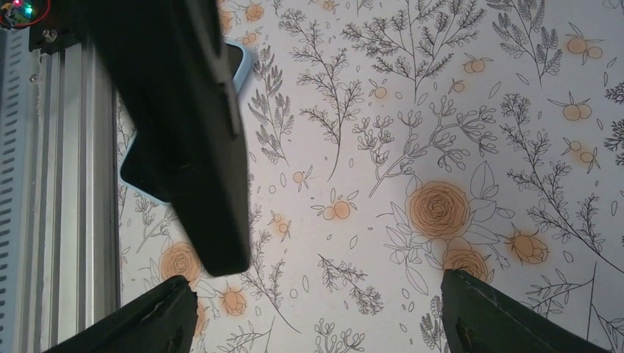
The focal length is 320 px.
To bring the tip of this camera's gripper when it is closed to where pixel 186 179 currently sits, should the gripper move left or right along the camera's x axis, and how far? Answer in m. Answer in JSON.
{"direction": "left", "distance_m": 0.027}

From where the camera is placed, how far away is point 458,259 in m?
0.202

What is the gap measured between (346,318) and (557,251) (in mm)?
136

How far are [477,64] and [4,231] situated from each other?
454 mm

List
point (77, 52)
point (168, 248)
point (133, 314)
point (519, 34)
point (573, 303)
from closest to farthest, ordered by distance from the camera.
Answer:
point (133, 314) → point (573, 303) → point (519, 34) → point (168, 248) → point (77, 52)

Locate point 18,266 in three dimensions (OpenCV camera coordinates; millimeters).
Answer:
(-280, 83, 297)

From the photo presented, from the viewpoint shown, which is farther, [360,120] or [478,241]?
[360,120]

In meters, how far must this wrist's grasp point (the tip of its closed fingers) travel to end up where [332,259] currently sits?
0.131

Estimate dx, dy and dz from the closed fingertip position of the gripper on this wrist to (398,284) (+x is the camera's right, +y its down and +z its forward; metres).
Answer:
(0.054, 0.035, 0.113)

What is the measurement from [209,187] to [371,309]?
0.179m

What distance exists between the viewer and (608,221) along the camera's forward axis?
0.603 feet

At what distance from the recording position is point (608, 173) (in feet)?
0.619

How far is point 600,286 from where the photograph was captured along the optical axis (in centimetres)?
17.9

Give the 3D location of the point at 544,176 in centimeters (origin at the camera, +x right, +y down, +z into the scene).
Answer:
(14.6, -0.2, 19.8)

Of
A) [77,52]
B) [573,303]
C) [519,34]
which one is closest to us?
[573,303]

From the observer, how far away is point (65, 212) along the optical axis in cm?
29.8

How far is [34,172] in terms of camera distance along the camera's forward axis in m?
0.318

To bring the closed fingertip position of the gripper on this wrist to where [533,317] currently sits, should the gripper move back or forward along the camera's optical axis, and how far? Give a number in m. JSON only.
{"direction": "back", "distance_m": 0.031}

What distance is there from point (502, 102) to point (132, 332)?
23.8 centimetres

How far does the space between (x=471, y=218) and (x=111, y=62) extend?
21.0 centimetres

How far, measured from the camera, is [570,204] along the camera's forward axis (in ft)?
0.626

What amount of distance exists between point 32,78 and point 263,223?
1.078ft

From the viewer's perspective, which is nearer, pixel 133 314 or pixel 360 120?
pixel 133 314

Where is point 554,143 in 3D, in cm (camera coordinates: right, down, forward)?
(15.4, -2.3, 20.0)

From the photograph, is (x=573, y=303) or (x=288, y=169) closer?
(x=573, y=303)

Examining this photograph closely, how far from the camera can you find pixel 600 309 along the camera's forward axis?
17.7cm

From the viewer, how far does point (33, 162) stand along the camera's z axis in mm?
321
